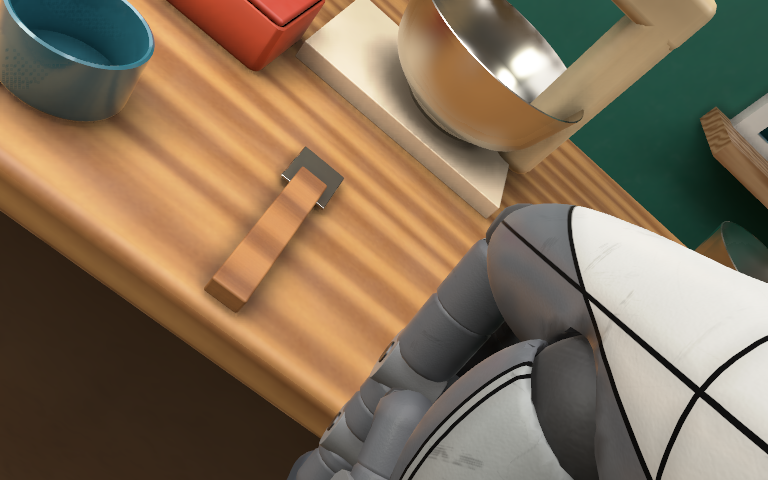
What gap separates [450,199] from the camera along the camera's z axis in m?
0.714

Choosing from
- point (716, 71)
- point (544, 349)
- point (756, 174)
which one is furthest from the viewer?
point (716, 71)

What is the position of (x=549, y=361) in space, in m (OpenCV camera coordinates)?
(0.024, 0.018, 0.087)

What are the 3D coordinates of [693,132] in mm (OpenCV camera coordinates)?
(1221, -424, 2349)

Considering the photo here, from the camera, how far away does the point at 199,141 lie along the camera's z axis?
0.513m

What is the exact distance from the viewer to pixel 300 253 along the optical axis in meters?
0.510

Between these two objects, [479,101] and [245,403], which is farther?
[479,101]

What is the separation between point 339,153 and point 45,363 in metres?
0.396

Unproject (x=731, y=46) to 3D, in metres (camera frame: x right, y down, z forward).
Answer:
(1.251, -0.696, 2.144)

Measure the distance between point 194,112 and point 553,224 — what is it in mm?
475

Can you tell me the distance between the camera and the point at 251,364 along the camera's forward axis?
438 mm

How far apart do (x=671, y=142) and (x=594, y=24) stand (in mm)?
580

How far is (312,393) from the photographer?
0.442m

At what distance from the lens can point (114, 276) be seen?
0.423 metres

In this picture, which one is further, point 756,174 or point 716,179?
point 716,179

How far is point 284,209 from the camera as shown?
1.646 ft

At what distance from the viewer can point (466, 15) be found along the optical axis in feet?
2.671

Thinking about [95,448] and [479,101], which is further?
[95,448]

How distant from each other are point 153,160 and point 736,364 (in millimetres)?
468

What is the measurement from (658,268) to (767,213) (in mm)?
2826

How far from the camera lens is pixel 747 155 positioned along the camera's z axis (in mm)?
2068

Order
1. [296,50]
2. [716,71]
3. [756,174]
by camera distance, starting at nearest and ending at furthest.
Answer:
1. [296,50]
2. [756,174]
3. [716,71]

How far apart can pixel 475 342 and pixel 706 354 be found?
8.5 cm
